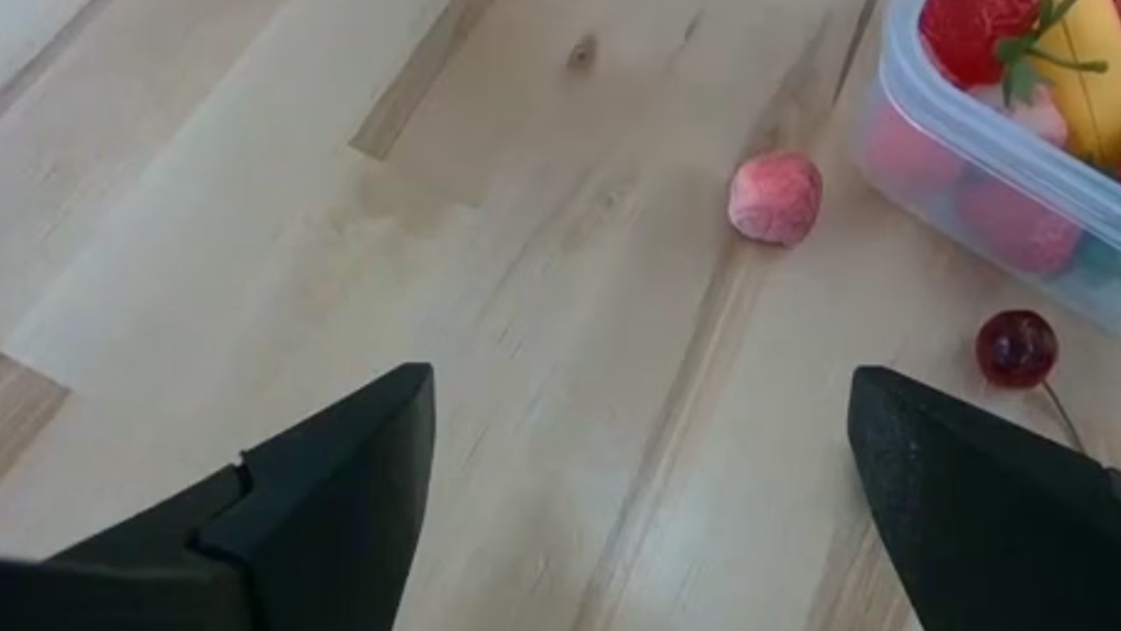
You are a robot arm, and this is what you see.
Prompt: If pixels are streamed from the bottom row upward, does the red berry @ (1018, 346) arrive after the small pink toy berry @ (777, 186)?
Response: No

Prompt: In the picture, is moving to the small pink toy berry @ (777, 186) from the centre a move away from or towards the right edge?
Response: Towards

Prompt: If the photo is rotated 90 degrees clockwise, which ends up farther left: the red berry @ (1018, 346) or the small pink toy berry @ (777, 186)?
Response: The red berry

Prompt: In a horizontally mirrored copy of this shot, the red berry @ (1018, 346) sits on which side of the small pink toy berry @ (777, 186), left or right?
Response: Left

